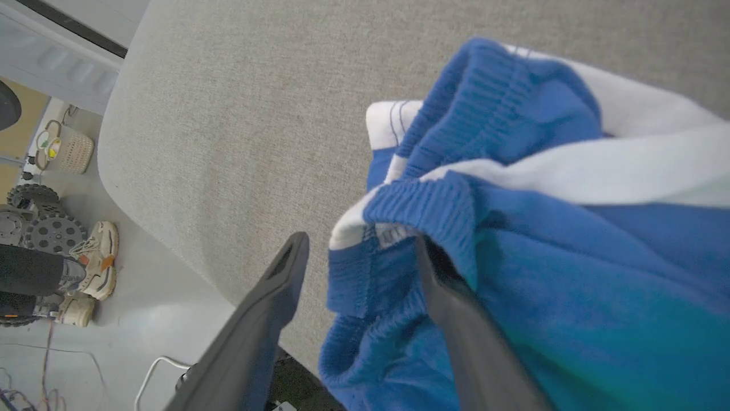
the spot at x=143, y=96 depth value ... 0.302 m.
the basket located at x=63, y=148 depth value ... 1.360 m.
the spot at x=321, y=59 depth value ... 0.174 m.
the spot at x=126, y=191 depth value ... 0.310 m.
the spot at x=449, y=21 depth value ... 0.138 m.
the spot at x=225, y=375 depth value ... 0.058 m.
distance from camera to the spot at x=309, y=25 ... 0.184 m.
